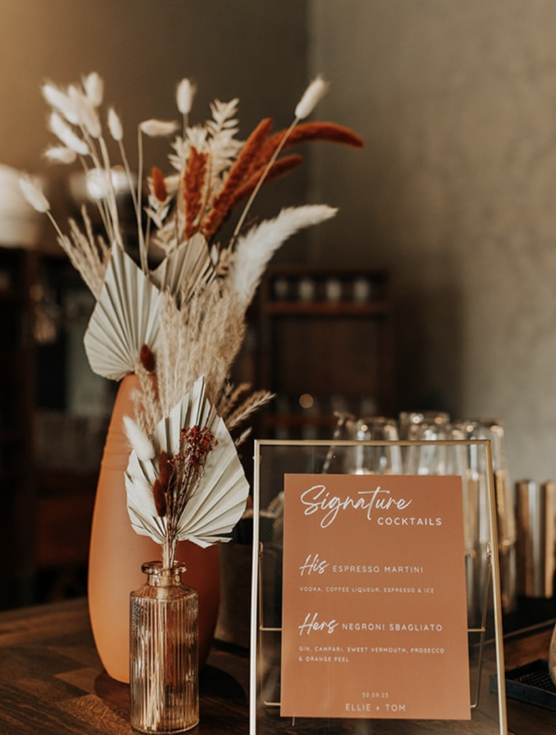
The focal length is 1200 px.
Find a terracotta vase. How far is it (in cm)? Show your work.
Location: (132, 554)
Edge pixels: (121, 382), (128, 680)
Span in pixels = sqrt((128 - 121)^2 + (680 - 382)^2) = 298 px
Actual span: about 28.0 cm
Depth = focal length * actual span / span in pixels = 1200 * 28.0 / 298 = 112.8 cm
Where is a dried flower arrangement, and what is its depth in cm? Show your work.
Location: (178, 290)
Edge pixels: (171, 558), (178, 85)
Span in pixels = sqrt((178 - 171)^2 + (558 - 85)^2) = 473 px
Actual span: about 45.2 cm
Depth = focal length * actual span / span in pixels = 1200 * 45.2 / 473 = 114.7 cm
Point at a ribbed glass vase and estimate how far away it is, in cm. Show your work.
Location: (163, 652)
Edge pixels: (158, 561), (164, 732)
Span in pixels = sqrt((164 - 158)^2 + (732 - 561)^2) = 171 px
Actual span: about 14.4 cm
Depth = focal length * actual span / span in pixels = 1200 * 14.4 / 171 = 101.1 cm
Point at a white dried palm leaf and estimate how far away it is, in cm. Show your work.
Location: (211, 487)
Edge pixels: (184, 540), (201, 377)
Span in pixels = sqrt((201 - 184)^2 + (540 - 377)^2) = 164 px
Actual span: about 14.1 cm
Depth = focal length * actual span / span in pixels = 1200 * 14.1 / 164 = 103.2 cm
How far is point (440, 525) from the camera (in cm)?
100.3
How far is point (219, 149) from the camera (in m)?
1.204
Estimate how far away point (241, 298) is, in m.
1.171
